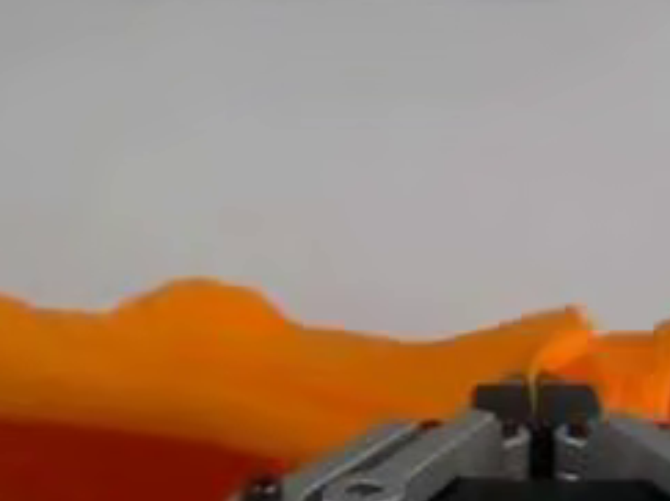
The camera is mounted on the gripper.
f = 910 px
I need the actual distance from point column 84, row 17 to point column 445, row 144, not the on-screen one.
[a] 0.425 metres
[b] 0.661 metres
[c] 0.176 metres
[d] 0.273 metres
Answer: d
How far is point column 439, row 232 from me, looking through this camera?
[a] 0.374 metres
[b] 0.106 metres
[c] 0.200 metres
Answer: a
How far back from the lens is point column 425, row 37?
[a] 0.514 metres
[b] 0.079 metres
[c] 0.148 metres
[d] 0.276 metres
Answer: a
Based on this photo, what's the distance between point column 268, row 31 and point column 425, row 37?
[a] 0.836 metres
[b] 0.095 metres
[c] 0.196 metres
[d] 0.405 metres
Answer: b
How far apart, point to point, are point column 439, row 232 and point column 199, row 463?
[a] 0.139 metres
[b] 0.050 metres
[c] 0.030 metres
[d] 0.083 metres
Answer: a
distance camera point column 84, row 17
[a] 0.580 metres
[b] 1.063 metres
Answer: a
